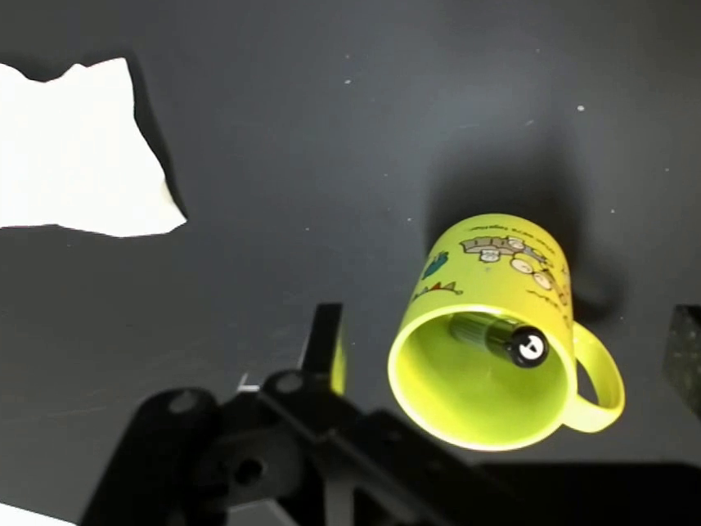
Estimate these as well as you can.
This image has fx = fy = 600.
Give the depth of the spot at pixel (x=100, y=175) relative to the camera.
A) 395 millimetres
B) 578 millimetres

A

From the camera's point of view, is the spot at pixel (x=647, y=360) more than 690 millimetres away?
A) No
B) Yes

A

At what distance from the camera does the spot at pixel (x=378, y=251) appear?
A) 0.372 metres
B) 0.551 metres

A

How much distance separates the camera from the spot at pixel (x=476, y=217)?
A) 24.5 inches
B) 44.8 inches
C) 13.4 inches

C

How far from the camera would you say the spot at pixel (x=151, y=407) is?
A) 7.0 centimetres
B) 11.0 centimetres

B

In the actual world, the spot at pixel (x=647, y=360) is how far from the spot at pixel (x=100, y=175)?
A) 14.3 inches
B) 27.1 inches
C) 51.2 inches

A

